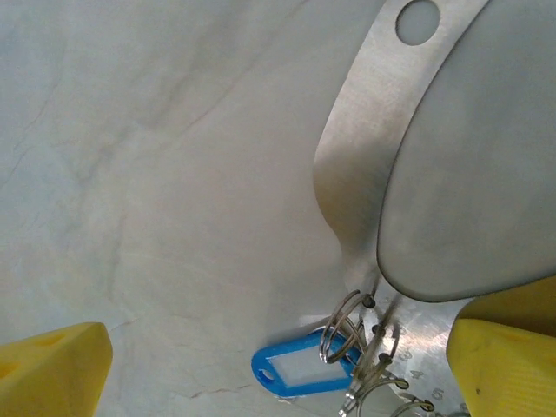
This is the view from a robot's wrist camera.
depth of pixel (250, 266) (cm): 13
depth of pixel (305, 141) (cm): 10
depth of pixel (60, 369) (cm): 7
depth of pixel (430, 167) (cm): 8
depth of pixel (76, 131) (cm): 16
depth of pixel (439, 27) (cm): 7
